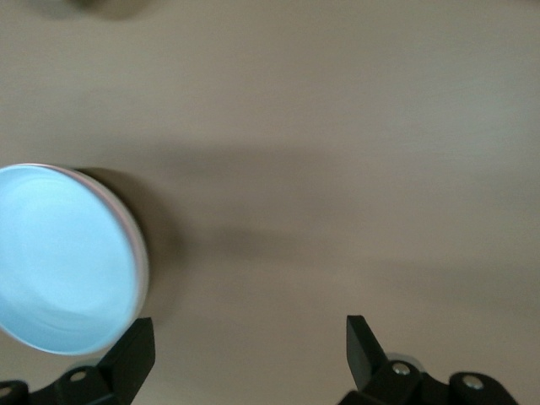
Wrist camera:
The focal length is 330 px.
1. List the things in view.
Round light blue dish, black gripper fingers, plain pale surface
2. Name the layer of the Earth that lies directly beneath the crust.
The mantle
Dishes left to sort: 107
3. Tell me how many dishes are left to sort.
107 dishes
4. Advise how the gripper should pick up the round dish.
Grip it gently by the rim
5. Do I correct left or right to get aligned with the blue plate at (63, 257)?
Left!
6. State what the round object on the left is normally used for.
Holding food
